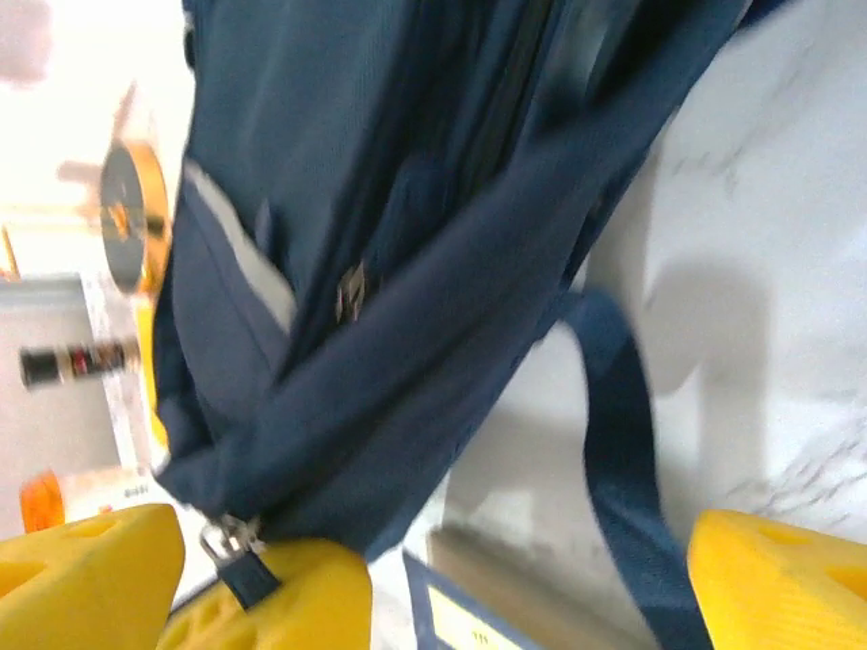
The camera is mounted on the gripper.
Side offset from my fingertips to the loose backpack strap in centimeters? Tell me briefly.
Best guess: 6.2 centimeters to the right.

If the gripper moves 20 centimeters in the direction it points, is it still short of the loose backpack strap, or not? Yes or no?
no

